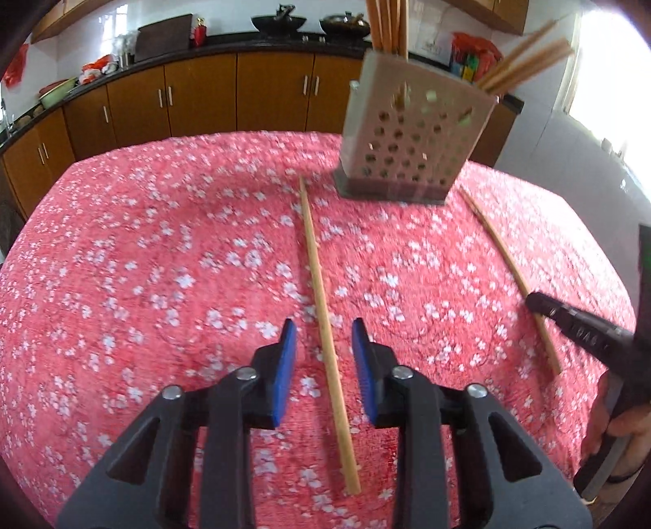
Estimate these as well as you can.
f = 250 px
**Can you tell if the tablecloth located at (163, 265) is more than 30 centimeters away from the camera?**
no

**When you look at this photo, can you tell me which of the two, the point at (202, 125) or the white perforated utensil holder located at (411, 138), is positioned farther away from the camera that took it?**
the point at (202, 125)

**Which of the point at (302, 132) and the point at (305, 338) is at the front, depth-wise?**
the point at (305, 338)

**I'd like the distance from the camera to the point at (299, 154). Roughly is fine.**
28 centimeters

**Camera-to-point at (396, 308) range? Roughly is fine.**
16 centimeters

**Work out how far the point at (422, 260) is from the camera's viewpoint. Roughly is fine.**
20 centimeters

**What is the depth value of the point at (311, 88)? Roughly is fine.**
103 centimeters

